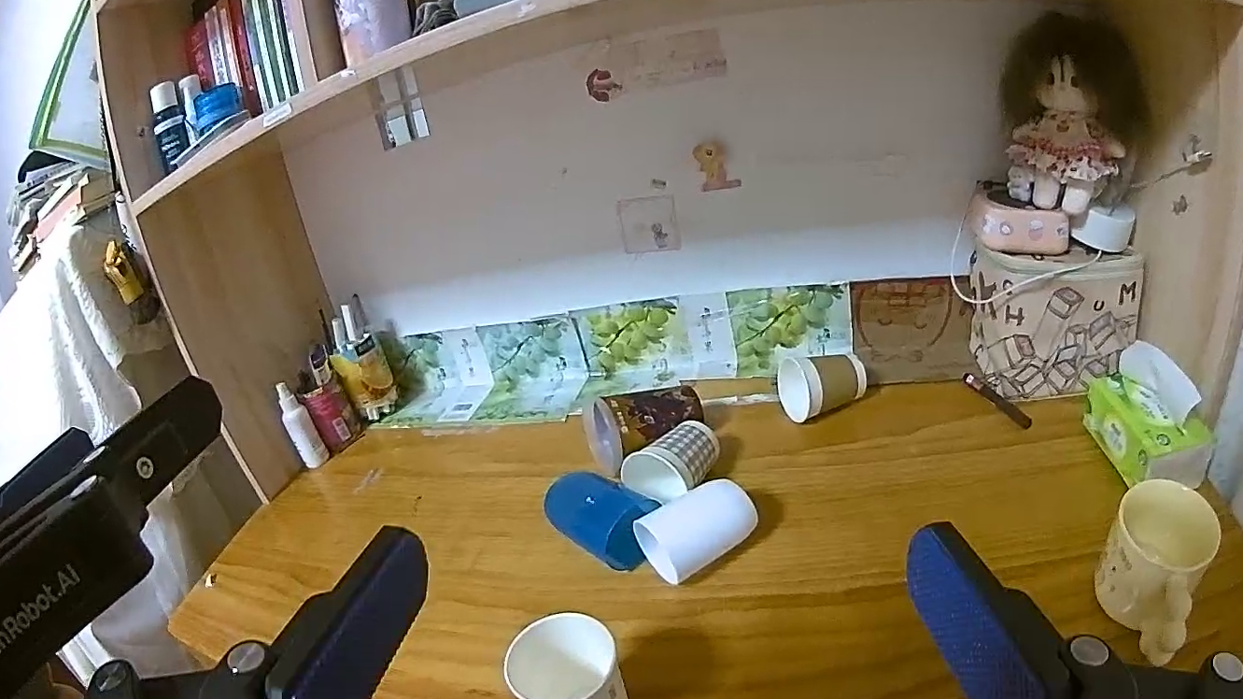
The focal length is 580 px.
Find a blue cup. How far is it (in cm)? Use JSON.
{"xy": [590, 509], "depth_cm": 48.0}
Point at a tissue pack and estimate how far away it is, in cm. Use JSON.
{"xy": [1129, 425], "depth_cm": 40.2}
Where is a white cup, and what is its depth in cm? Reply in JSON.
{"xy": [564, 657], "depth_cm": 34.3}
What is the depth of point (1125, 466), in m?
0.408
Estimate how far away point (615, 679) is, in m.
0.312
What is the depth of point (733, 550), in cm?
48.2
